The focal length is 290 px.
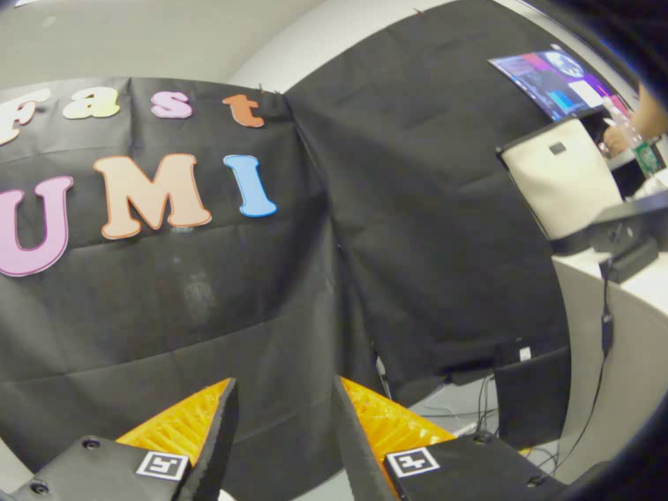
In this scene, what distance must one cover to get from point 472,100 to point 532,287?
774 millimetres

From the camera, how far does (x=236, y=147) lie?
1.02m

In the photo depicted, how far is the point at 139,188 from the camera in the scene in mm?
704

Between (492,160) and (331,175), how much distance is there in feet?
2.19

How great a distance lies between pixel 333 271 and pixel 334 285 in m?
0.06

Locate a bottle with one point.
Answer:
[640,148]

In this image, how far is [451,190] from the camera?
37.08 inches

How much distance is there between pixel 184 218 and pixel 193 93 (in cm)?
73.5

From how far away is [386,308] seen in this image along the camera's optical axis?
1080 mm

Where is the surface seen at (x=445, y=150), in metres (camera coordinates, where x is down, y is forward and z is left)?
(-0.414, 0.936, -0.412)

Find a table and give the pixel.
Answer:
(665,280)

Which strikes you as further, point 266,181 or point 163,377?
point 266,181

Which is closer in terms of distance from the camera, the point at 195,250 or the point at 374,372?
the point at 195,250

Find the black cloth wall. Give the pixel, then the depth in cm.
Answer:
[141,320], 60.3 cm

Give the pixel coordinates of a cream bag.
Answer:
(560, 175)

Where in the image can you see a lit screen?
(556, 82)

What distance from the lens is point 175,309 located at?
674 millimetres

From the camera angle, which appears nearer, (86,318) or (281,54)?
(86,318)

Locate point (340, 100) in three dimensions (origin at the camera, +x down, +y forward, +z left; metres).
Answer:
(-0.787, 1.164, -0.057)

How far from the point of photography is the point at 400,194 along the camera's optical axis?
3.435ft

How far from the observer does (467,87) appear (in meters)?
0.84

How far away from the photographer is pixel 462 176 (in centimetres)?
91.2
